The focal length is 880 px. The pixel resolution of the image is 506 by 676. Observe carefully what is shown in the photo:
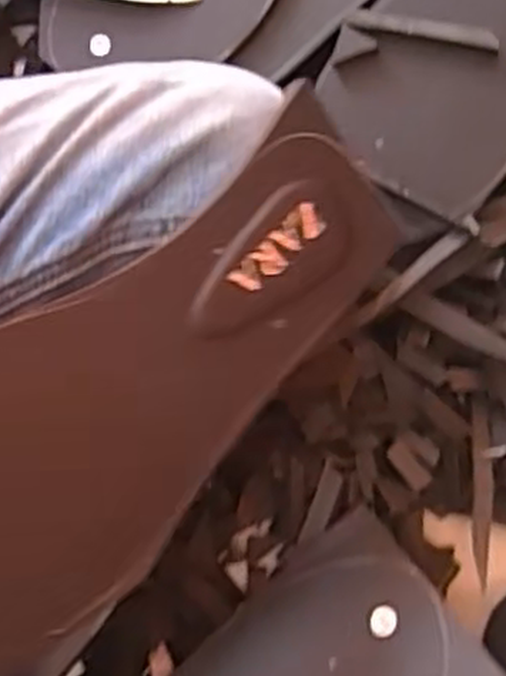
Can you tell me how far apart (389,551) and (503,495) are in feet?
0.28

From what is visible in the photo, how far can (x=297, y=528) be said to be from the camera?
0.45 metres

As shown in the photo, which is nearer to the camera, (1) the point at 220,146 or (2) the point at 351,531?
(1) the point at 220,146

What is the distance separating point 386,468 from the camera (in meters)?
0.45

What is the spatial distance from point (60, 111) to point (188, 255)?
3.37 inches

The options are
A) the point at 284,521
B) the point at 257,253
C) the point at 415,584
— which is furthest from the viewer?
the point at 284,521

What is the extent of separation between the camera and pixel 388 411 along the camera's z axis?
446 mm

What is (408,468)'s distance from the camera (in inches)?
17.47

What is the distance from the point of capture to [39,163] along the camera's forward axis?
34.1cm

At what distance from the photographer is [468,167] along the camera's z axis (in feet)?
1.40

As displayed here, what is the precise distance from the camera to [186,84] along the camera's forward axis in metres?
0.36

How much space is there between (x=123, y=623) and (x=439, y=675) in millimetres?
146

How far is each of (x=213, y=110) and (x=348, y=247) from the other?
3.06 inches

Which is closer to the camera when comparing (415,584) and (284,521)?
(415,584)

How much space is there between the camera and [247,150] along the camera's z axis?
1.136ft

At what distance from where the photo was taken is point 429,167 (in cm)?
43.3

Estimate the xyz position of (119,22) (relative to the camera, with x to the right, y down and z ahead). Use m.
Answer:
(-0.072, -0.169, 0.452)

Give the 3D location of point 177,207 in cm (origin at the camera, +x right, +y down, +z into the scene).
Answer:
(-3.0, -5.1, 34.1)

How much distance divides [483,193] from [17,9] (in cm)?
27.9

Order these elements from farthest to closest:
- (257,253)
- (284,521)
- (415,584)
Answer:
(284,521), (415,584), (257,253)

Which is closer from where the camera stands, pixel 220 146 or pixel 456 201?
pixel 220 146

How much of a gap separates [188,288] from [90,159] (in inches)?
2.63

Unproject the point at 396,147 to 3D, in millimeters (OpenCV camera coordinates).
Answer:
(72, -96, 436)
